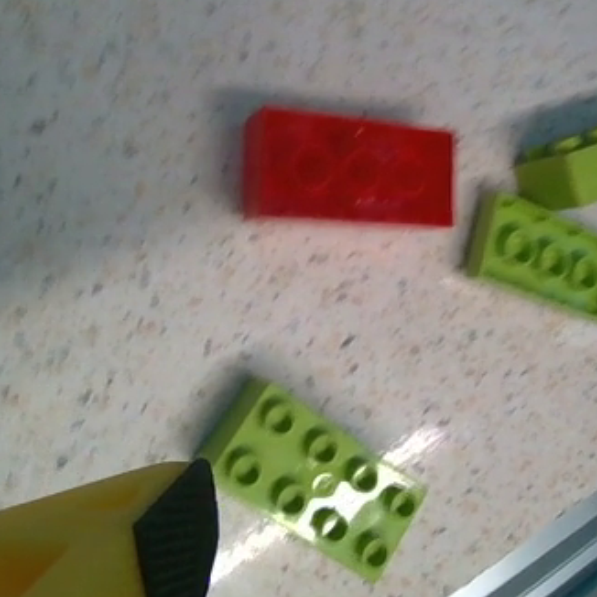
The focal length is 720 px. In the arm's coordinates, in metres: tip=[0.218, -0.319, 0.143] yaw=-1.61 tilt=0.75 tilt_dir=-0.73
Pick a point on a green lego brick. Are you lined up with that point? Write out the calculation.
Green lego brick: pixel (281, 458)
Spot straight below the gripper: (184, 388)
Error right in the picture: about 0.022 m
Error up in the picture: about -0.018 m
Picture right, in the arm's axes = (cos(yaw), sin(yaw)) = (cos(-1.61), sin(-1.61)) = (-0.039, -0.999)
Picture up, in the arm's axes = (-sin(yaw), cos(yaw)) = (0.999, -0.039)
Move = error right * picture right + error up * picture up = 0.022 * (-0.039, -0.999) + (-0.018) * (0.999, -0.039) = (-0.019, -0.021) m
Target = tip + move = (0.218, -0.319) + (-0.019, -0.021) = (0.199, -0.340) m
Distance to move = sqrt((-0.019)^2 + (-0.021)^2) = 0.028 m
Lined up (within 0.02 m)? 0.028 >= 0.02, so no
